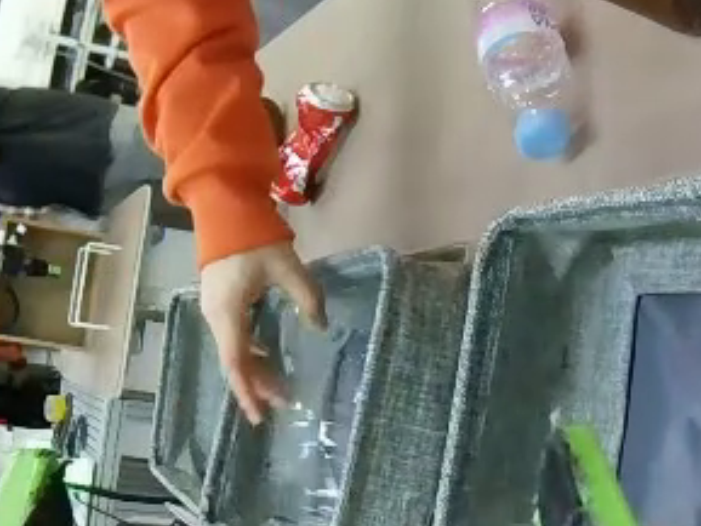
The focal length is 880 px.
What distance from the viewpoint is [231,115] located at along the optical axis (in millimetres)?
592

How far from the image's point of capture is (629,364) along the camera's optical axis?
17.27 inches

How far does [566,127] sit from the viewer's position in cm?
50.2

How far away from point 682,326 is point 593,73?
0.181 metres

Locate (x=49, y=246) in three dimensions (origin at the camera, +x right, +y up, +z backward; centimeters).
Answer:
(-87.3, 4.5, -245.7)

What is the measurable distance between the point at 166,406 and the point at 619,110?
701 mm

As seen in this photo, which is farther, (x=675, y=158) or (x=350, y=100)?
(x=350, y=100)

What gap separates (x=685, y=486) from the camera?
1.279ft

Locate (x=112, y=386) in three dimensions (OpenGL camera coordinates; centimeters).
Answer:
(-64.1, -34.0, -231.4)

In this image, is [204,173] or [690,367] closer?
[690,367]

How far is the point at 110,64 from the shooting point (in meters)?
5.095

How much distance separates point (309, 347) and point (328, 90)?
0.826 ft

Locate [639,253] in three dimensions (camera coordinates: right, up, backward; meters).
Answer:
(0.147, 0.004, -0.433)

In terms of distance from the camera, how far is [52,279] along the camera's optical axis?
2434 millimetres

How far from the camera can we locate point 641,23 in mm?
480

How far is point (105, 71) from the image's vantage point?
5114mm

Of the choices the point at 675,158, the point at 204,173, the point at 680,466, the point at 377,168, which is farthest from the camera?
the point at 377,168

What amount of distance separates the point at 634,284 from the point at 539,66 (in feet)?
0.505

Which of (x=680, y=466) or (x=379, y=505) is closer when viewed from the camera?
(x=680, y=466)

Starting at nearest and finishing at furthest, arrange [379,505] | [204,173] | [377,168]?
1. [379,505]
2. [204,173]
3. [377,168]

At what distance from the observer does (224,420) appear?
2.440 feet

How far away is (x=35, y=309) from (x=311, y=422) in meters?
1.918

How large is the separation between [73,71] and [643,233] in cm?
514.1
